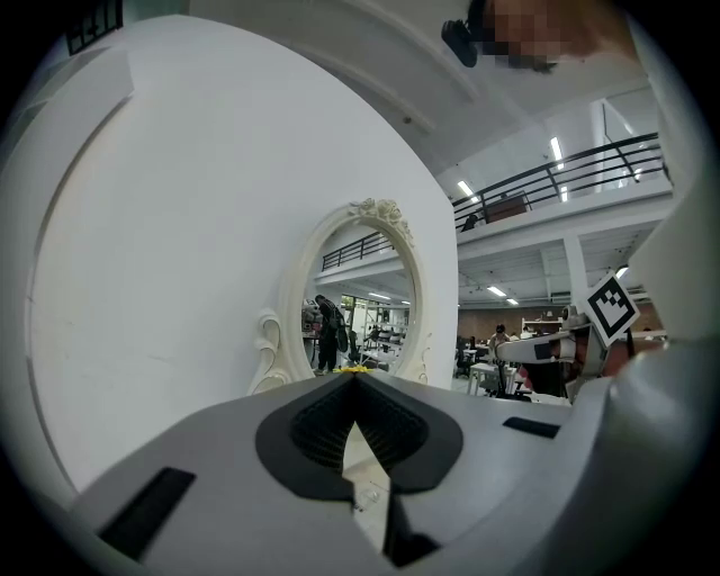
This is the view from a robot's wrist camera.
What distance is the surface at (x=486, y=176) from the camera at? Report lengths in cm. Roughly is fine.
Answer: 379 cm from the camera.
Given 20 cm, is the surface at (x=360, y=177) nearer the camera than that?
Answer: No.
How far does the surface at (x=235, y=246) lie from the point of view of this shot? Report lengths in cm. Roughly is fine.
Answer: That's 34 cm.
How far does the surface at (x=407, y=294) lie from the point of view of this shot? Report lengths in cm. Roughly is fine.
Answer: The camera is 66 cm from the surface at (x=407, y=294).
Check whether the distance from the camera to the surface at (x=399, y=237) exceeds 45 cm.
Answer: Yes.
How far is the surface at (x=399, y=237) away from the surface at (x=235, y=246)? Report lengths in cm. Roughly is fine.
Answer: Around 52 cm.
